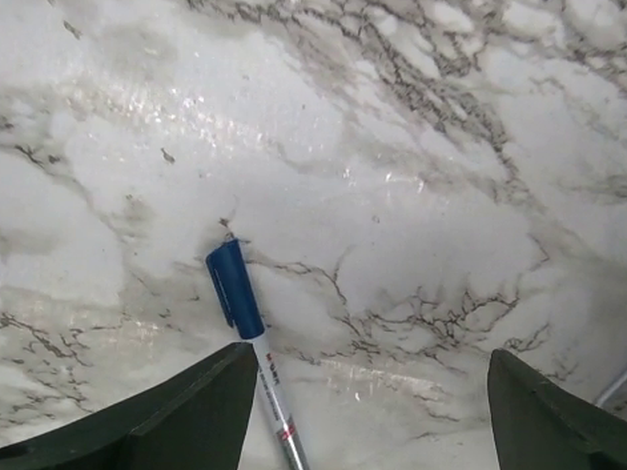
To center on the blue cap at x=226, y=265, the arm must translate left.
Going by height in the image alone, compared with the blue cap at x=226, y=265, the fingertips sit lower.
